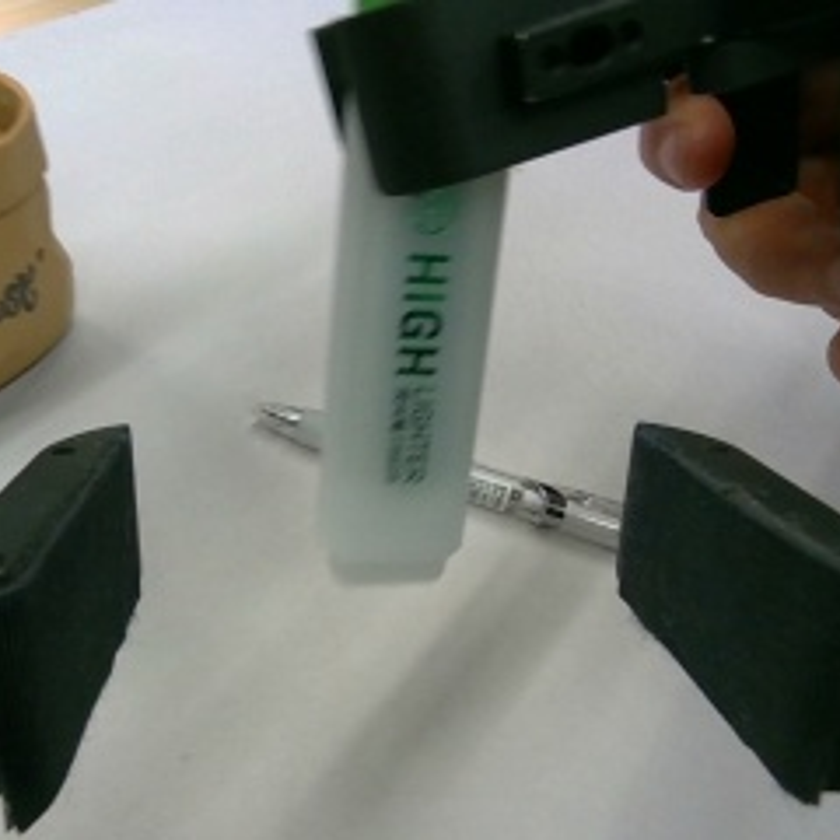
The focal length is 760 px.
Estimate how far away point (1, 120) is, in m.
0.226
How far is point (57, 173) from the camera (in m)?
0.330
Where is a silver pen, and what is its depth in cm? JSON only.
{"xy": [554, 509], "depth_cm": 21.6}
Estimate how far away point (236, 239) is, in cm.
30.6
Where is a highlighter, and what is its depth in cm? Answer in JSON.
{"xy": [418, 239], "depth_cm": 10.8}
